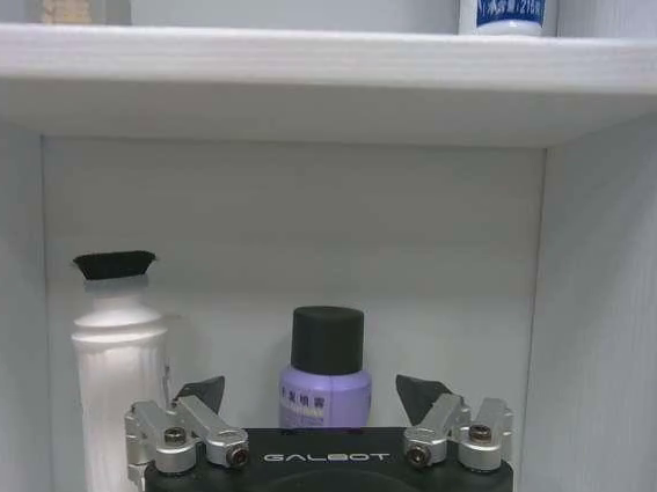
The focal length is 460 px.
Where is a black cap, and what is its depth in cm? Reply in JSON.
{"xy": [328, 332], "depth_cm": 20.4}
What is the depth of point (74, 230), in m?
0.246
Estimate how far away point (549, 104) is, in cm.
16.3
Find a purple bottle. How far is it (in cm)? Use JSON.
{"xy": [326, 384], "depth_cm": 20.3}
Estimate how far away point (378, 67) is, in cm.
14.5
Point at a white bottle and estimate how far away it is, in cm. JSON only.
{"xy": [480, 16], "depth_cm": 19.2}
